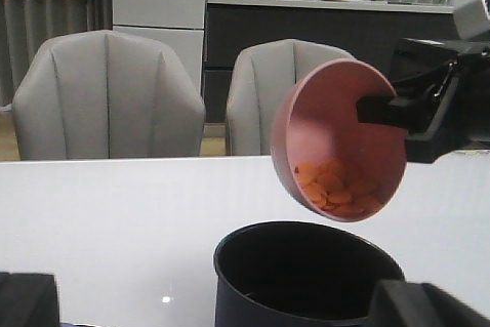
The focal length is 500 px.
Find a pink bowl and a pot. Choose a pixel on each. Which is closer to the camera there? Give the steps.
Pink bowl: at (318, 130), depth ≈ 45.6 cm
Pot: at (297, 280), depth ≈ 55.1 cm
Compare the depths: 45.6 < 55.1
Answer: pink bowl
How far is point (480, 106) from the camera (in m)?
0.363
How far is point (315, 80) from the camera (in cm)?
41.9
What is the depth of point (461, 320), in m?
0.086
